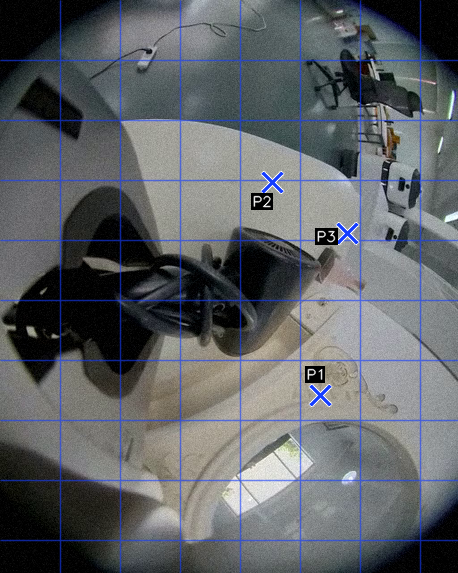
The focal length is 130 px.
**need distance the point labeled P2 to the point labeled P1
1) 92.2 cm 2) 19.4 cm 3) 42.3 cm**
3)

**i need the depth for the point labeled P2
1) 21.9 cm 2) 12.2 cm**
2)

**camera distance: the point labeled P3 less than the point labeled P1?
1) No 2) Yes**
1)

